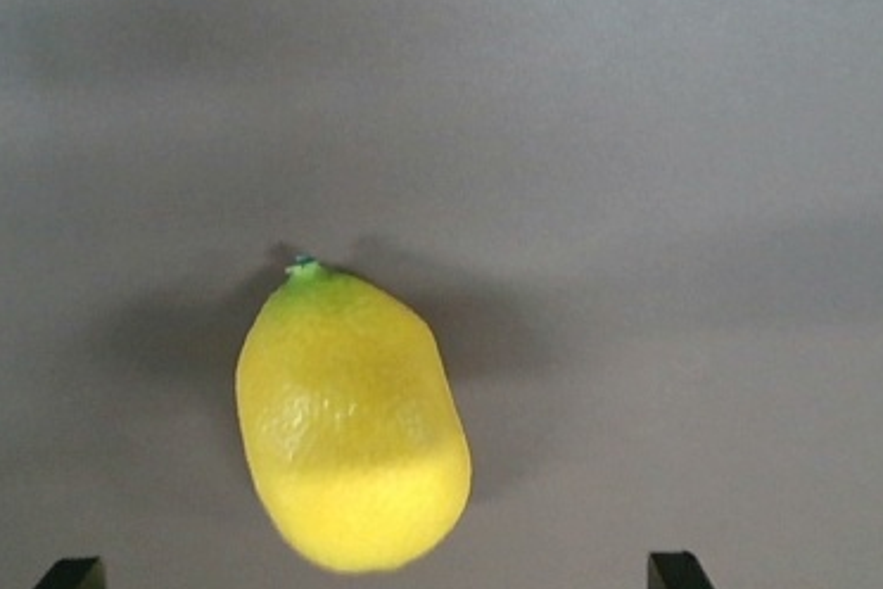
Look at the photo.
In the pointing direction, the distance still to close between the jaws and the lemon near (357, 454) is 0.070 meters.
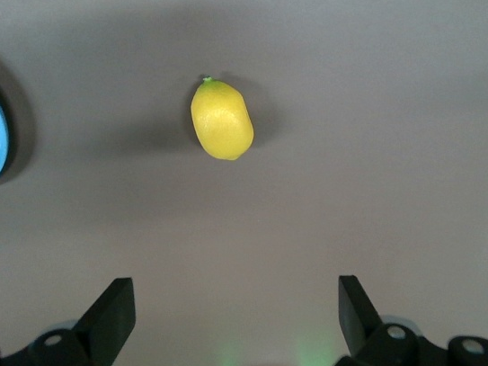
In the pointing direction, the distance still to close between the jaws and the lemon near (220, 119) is 0.193 meters.
